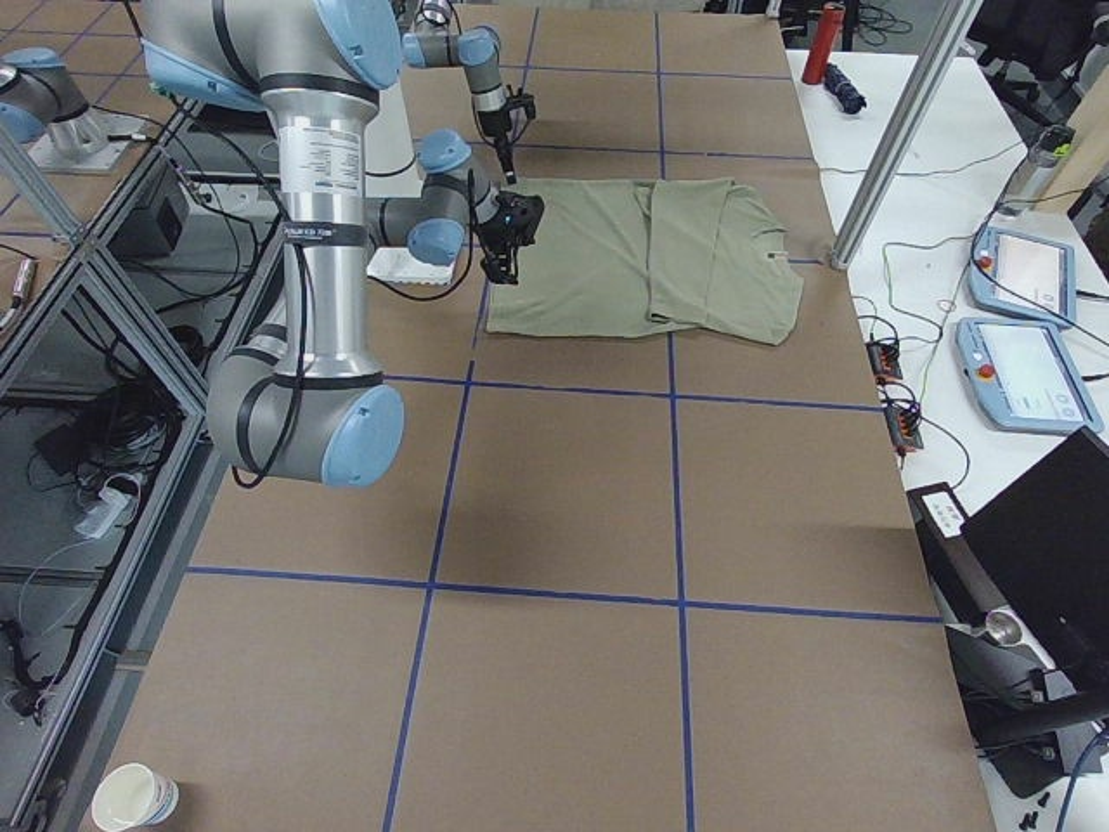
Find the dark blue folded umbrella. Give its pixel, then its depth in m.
(839, 85), 2.016 m
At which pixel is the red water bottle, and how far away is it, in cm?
(825, 42), 197.2 cm
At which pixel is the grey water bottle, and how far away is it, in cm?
(1050, 149), 157.9 cm
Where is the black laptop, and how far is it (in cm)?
(1044, 539), 87.2 cm
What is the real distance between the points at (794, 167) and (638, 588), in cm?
120.9
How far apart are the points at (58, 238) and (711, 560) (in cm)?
163.3
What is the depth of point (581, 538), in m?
1.067
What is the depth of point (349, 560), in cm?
104.4
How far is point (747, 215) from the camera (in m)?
1.542
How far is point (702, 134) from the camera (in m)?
1.750
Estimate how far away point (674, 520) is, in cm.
108.7
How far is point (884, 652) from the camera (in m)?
0.963
